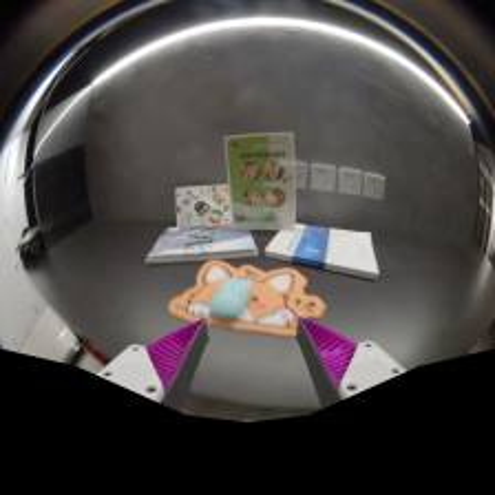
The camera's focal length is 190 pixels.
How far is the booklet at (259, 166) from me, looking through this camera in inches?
21.7
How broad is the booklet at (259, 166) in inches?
7.9
